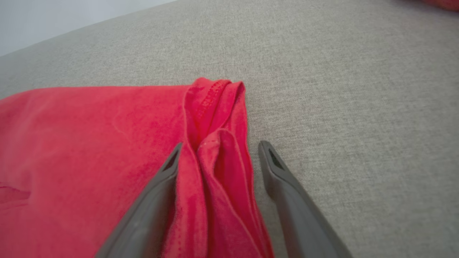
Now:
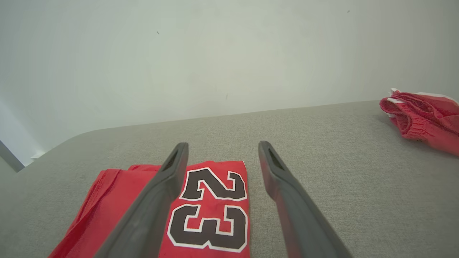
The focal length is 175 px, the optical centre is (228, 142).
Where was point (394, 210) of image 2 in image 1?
[378, 99]
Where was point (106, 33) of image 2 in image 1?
out of view
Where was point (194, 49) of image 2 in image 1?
out of view
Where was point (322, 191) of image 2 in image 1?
[259, 84]
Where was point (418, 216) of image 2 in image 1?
[418, 106]
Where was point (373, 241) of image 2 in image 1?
[336, 158]
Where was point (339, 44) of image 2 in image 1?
out of view
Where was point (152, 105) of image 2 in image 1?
[52, 15]
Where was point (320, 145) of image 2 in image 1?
[268, 17]
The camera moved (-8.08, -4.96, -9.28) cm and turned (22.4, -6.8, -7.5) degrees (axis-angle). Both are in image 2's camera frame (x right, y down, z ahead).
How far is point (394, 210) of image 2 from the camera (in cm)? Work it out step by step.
Match in image 1: (378, 99)
Lens distortion: too large to triangulate
Depth ≈ 18.5 cm
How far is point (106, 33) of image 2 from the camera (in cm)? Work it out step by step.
Match in image 1: out of view, so can't triangulate
Depth ≈ 59.8 cm
